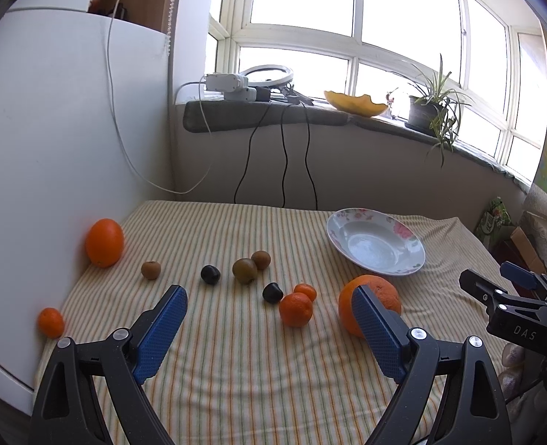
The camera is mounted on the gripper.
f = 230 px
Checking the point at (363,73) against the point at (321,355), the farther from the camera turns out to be the point at (363,73).
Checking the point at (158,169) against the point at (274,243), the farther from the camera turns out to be the point at (158,169).
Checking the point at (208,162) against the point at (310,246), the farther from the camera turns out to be the point at (208,162).
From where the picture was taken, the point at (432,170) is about 22 in away.
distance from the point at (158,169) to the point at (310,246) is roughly 16 in
